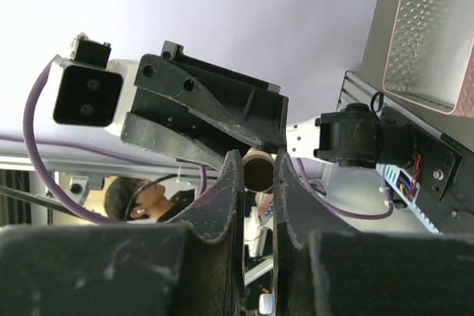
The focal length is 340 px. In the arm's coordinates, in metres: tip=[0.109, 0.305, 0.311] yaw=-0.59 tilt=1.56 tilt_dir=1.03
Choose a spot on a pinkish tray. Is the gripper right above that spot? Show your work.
Pinkish tray: at (457, 18)
Where the gripper would land: right of the image
Offset right in the image ~ -0.090 m
Offset up in the image ~ 0.305 m
Image right, in the arm's axes = (cos(yaw), sin(yaw)) = (cos(-0.59), sin(-0.59)) = (0.831, -0.556)
Image up, in the arm's axes = (-sin(yaw), cos(yaw)) = (0.556, 0.831)
Move = offset right * image right + offset up * image up = -0.090 * (0.831, -0.556) + 0.305 * (0.556, 0.831) = (0.095, 0.303) m
Target = tip + move = (0.109, 0.305) + (0.095, 0.303) = (0.204, 0.608) m
Distance to move = sqrt(0.095**2 + 0.303**2) = 0.318 m
Lined up (within 0.02 m)? 0.318 >= 0.02, so no
